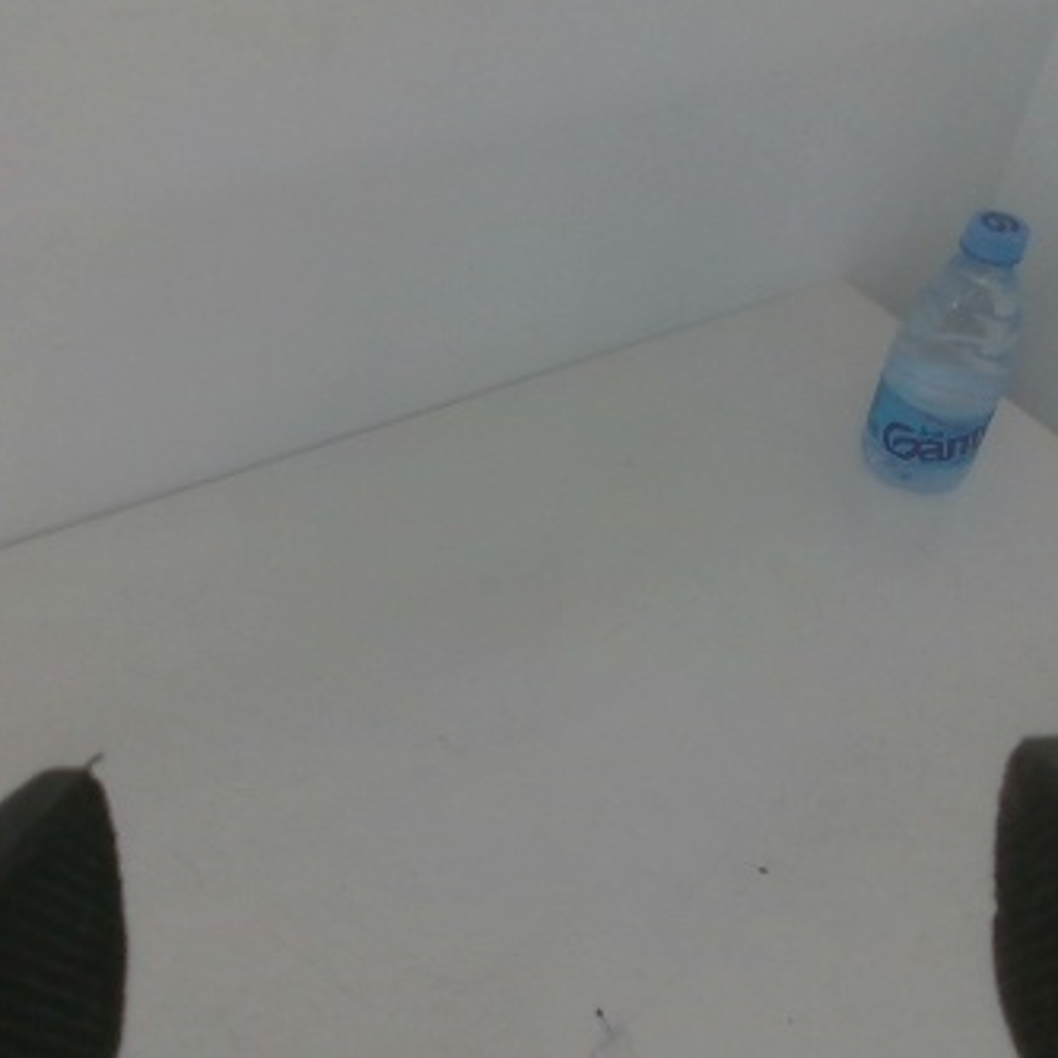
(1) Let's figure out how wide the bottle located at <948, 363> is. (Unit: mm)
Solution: 63 mm, roughly.
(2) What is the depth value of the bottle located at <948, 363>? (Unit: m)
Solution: Close to 0.761 m.
